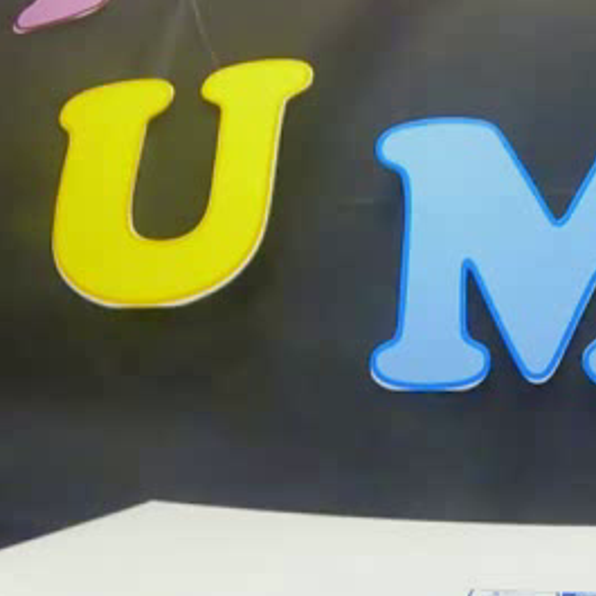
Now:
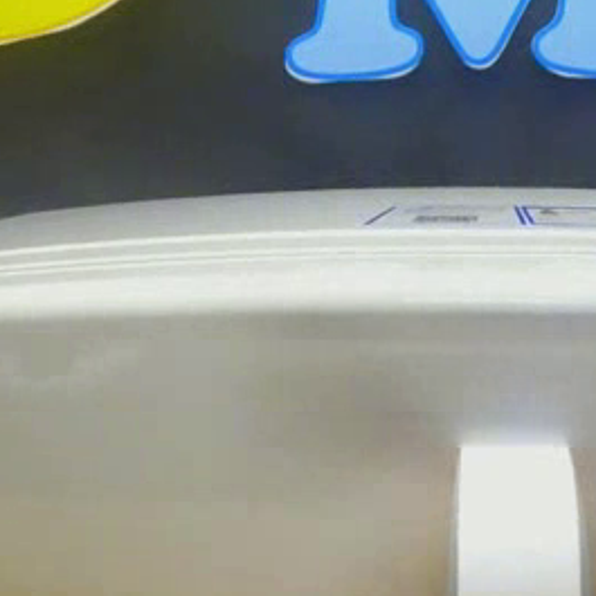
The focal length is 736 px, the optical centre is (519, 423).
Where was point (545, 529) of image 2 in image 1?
out of view
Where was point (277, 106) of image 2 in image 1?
[365, 406]
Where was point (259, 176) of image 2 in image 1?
[348, 465]
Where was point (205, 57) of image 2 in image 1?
[300, 351]
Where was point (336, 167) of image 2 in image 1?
[414, 462]
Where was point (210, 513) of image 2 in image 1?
out of view
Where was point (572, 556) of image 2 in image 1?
out of view
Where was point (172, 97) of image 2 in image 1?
[272, 384]
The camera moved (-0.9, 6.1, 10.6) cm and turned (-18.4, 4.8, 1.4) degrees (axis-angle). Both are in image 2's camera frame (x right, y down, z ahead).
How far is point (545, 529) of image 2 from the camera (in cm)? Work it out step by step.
Same point in image 1: out of view, so can't triangulate
Depth ≈ 11.0 cm
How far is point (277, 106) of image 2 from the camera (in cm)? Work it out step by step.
Same point in image 1: (365, 406)
Lens distortion: too large to triangulate
Depth ≈ 50.2 cm
